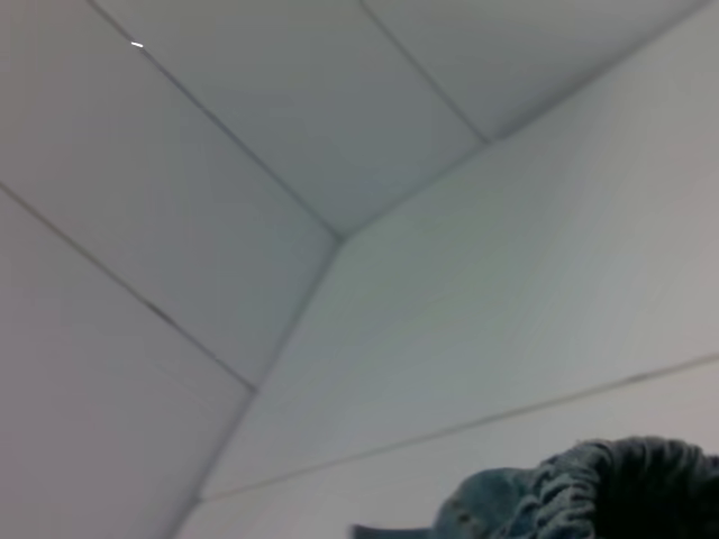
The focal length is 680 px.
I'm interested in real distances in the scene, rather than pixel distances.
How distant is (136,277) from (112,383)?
0.527 feet

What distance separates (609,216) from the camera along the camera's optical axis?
641mm

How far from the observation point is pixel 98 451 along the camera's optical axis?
92.5 centimetres

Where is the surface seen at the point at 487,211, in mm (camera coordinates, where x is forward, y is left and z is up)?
(868, -154, 76)

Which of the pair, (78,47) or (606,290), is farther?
(78,47)

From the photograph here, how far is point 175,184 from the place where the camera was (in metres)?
1.108

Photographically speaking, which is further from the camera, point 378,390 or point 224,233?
point 224,233

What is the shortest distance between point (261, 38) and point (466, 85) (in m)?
0.325

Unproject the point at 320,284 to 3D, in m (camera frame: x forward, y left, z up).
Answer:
(1.229, 0.083, -0.024)

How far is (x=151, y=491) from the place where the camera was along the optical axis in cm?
95.1

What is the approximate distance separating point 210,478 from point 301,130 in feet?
1.873

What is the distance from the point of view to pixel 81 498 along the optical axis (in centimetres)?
89.7

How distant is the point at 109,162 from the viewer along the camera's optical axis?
3.433 ft

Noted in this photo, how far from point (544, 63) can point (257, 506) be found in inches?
26.29

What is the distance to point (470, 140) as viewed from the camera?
3.404 ft

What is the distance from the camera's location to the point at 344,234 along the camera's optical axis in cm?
129.0

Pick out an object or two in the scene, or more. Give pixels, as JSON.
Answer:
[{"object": "puckered waistband", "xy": [584, 494]}]
